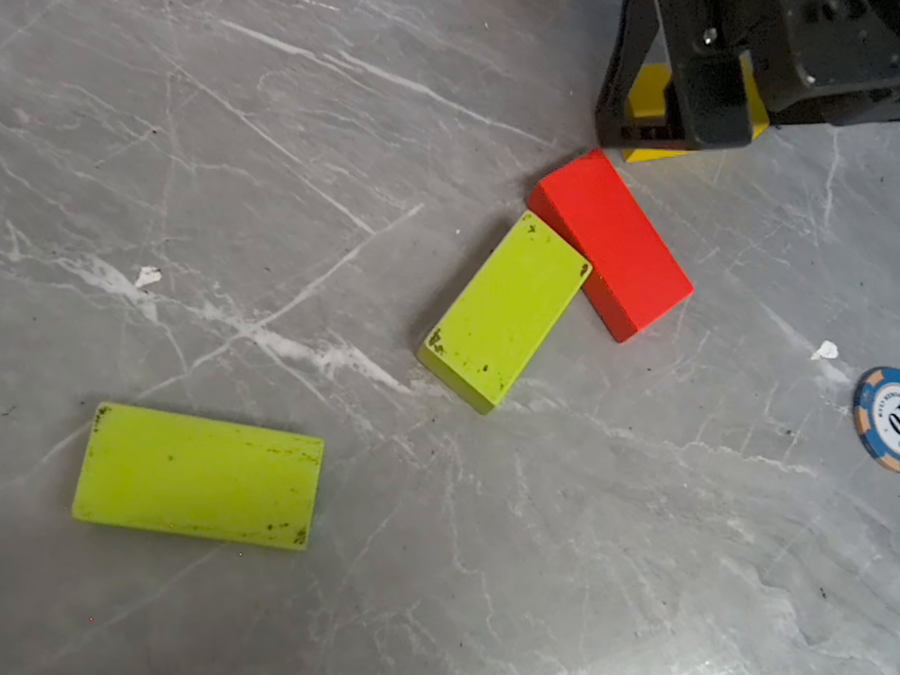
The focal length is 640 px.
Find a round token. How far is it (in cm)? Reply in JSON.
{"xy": [897, 410], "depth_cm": 25.3}
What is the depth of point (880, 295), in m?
0.268
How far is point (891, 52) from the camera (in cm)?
15.9
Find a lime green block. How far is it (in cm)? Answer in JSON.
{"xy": [198, 476], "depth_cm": 17.3}
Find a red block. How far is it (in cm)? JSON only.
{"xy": [582, 201], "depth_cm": 22.3}
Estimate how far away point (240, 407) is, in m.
0.194
